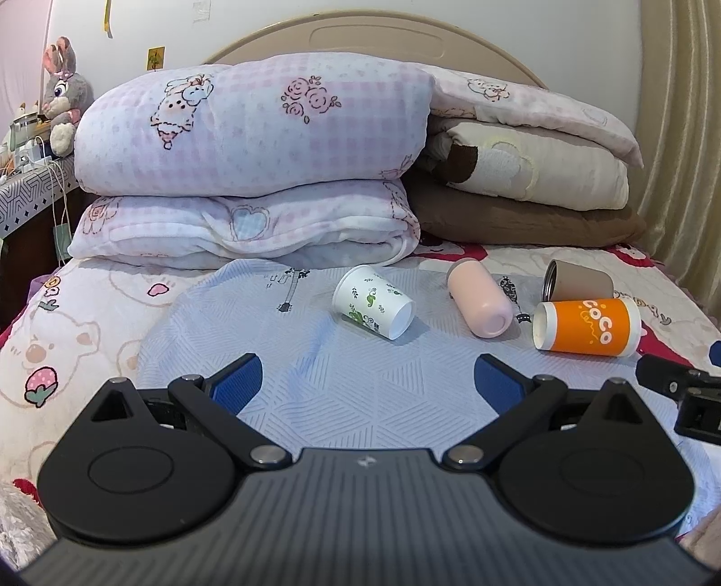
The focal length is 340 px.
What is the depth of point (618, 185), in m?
0.586
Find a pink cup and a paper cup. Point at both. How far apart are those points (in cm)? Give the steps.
Pink cup: pixel (486, 310), depth ≈ 36.9 cm
Paper cup: pixel (364, 295), depth ≈ 37.5 cm
Difference across the image ≈ 14.2 cm
Depth difference = 37.5 - 36.9 = 0.6 cm
Distance = √(difference across the image² + depth difference²) = √(14.2² + 0.6²) = 14.2 cm
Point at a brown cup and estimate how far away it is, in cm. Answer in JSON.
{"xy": [567, 281], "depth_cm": 40.1}
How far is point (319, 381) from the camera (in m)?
0.325
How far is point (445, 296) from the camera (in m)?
0.469
